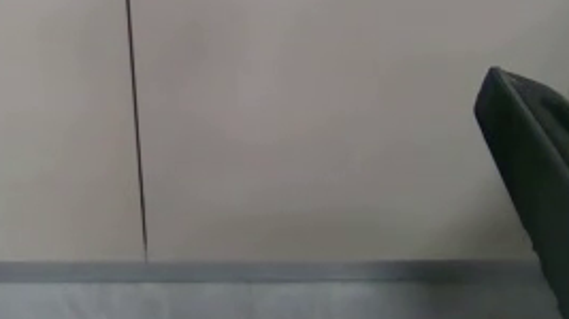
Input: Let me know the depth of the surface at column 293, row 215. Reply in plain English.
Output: Somewhere near 76.3 cm.
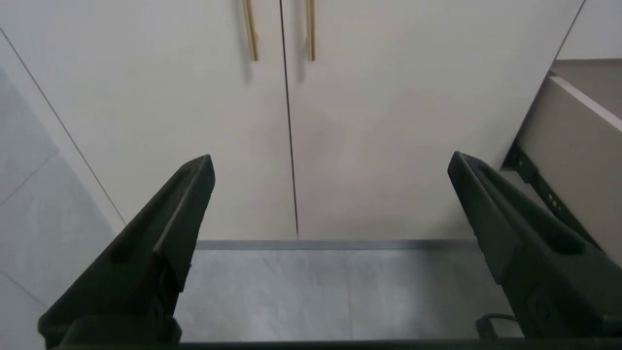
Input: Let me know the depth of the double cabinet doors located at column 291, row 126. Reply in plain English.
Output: Somewhere near 57.3 cm.
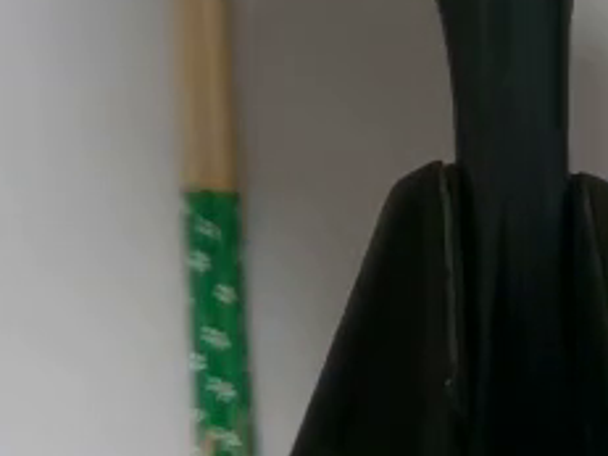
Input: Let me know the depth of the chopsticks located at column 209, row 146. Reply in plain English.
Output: Somewhere near 22.1 cm.
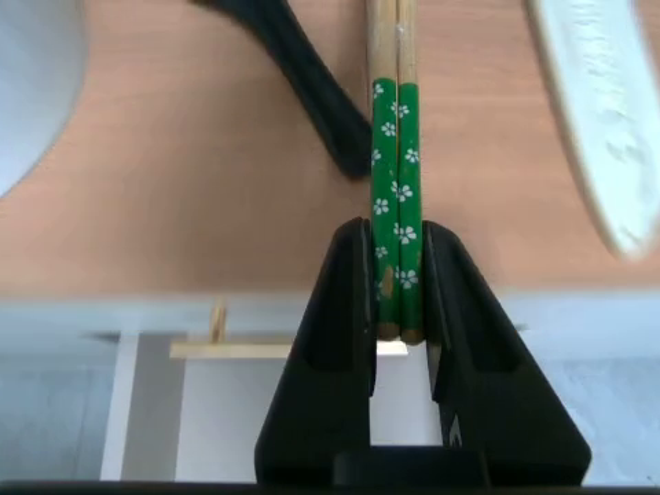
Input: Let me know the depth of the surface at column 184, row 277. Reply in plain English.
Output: Somewhere near 20.4 cm.
